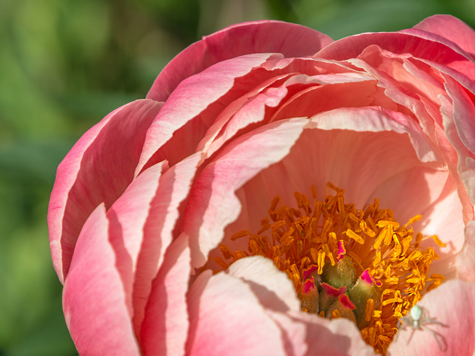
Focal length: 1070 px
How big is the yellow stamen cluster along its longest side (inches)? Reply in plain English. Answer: 2.0 inches or so.
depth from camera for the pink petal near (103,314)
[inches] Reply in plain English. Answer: About 8.0 inches.
